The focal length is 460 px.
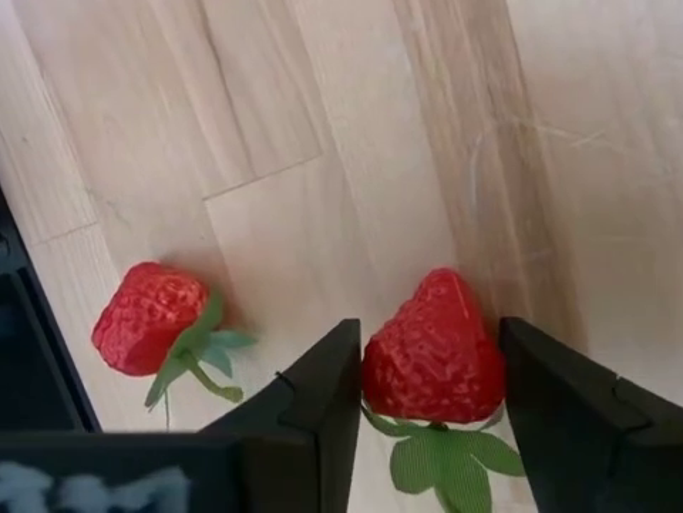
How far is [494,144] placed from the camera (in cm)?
9.6

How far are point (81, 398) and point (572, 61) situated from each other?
198mm

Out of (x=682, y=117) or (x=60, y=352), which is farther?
(x=60, y=352)

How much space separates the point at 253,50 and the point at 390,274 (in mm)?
64

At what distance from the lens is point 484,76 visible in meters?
0.09

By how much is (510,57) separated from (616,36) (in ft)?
0.07

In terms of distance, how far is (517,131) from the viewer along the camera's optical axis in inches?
3.68

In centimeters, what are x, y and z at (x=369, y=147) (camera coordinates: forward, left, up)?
(10.8, -0.7, 2.6)

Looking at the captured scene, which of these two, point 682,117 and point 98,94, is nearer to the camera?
point 682,117

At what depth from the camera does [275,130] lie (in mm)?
118

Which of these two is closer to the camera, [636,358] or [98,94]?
[636,358]

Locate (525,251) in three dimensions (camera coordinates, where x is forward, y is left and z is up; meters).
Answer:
(0.099, -0.041, 0.001)

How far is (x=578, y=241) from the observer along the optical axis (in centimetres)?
9.4

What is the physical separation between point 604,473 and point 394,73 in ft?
0.28

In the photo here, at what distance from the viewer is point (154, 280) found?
13.4cm

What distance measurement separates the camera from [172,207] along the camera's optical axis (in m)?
0.14

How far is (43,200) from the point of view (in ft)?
0.53

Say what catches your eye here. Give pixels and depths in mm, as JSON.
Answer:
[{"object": "strawberry", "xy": [434, 349], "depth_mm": 87}]
